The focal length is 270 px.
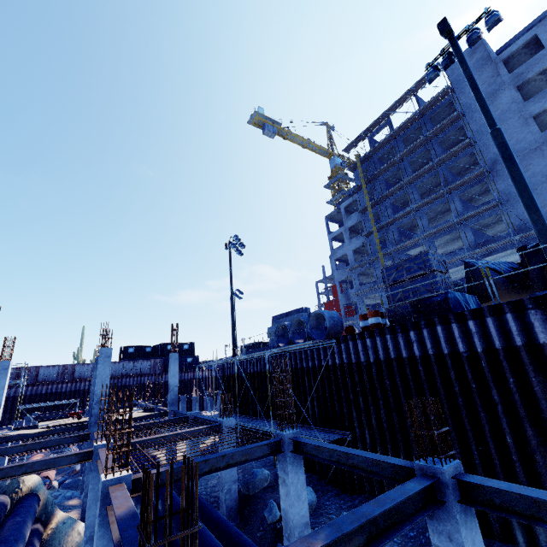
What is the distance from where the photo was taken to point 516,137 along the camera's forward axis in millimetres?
27594

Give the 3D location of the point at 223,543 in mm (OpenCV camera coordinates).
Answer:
(-1591, 8581, 8703)

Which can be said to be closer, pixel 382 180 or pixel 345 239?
pixel 382 180

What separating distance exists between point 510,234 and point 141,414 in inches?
1445

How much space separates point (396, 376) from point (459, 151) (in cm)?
3219

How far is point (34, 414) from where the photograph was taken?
30.6 m

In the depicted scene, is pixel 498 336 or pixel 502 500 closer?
pixel 502 500

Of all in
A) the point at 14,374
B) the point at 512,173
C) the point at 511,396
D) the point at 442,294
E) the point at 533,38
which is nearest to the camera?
the point at 511,396

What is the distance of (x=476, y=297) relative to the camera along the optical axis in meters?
11.4

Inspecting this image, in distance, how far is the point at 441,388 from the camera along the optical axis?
914 cm

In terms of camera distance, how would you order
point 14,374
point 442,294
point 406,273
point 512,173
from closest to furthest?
1. point 512,173
2. point 442,294
3. point 406,273
4. point 14,374

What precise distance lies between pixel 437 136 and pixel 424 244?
1365cm

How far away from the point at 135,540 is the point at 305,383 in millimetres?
11860

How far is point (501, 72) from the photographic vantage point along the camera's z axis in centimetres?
2931

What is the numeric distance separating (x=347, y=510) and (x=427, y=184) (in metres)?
37.9

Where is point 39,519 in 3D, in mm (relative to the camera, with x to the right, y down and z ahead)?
(-10537, 11076, 12328)

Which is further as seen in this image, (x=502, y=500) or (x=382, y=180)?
(x=382, y=180)

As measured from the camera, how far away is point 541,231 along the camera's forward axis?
8.01 metres

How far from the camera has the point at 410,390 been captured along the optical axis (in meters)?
10.1

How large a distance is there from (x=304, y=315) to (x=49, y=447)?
54.8ft

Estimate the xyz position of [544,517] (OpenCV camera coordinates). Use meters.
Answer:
(3.97, 3.57, 4.00)

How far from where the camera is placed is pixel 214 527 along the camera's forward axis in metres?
9.46

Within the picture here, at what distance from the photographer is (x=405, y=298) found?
11.5 meters
